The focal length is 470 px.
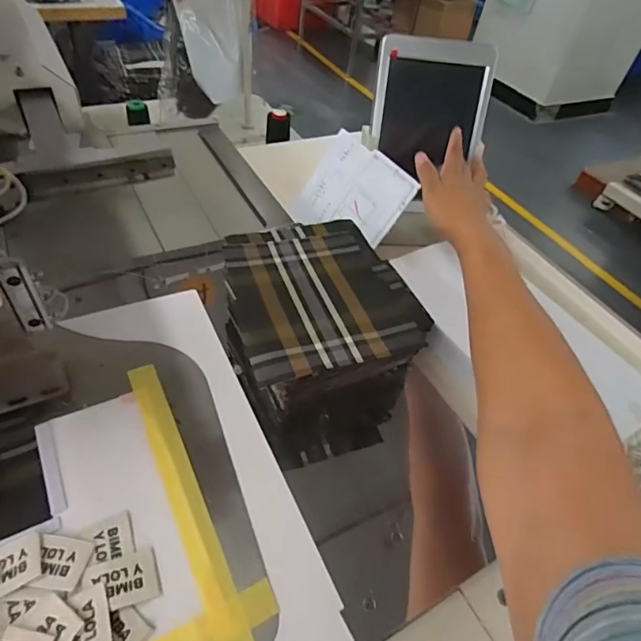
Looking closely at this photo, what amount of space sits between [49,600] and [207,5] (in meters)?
0.99

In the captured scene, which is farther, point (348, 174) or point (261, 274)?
point (348, 174)

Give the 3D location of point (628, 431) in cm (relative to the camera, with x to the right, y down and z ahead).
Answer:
(29.6, 10.7, 44.6)

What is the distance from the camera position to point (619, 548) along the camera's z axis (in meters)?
0.24

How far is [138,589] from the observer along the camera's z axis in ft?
1.06

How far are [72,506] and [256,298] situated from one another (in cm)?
21.9

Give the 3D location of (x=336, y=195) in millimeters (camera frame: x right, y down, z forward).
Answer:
(22, -168, 624)

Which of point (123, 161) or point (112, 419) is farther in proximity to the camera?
point (123, 161)

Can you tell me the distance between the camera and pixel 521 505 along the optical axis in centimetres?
27.8

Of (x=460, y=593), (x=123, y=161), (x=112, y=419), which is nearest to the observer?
(x=460, y=593)

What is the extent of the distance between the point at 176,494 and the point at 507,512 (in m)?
0.25

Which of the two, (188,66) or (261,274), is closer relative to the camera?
(261,274)

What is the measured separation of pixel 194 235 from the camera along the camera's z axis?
2.043ft

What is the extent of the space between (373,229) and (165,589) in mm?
427

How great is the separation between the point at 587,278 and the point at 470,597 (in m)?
2.13

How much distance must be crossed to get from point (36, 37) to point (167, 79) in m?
0.24

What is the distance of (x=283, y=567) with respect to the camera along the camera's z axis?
0.35 meters

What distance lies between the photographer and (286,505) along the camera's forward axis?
379 mm

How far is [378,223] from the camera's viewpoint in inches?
22.40

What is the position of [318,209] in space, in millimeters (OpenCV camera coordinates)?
(-3, -154, 643)

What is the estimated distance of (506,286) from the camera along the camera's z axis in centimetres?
40.4

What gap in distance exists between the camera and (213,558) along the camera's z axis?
34.8 cm

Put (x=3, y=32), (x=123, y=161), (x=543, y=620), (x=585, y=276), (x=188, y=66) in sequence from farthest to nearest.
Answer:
(x=585, y=276) → (x=188, y=66) → (x=3, y=32) → (x=123, y=161) → (x=543, y=620)
